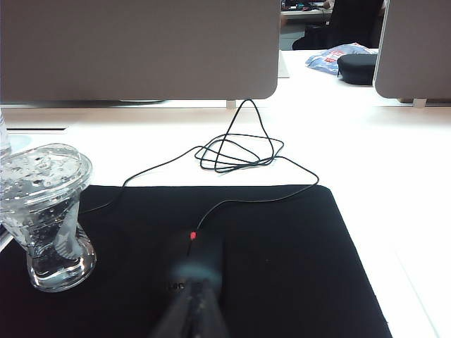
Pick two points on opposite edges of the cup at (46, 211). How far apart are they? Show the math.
Actual size: about 12.8 cm
Edge pixels: (43, 145), (50, 292)
Size in pixels = sqrt((50 - 43)^2 + (292 - 145)^2) = 147 px
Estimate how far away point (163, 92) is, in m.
0.709
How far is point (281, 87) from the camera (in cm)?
85.5
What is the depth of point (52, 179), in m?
0.246
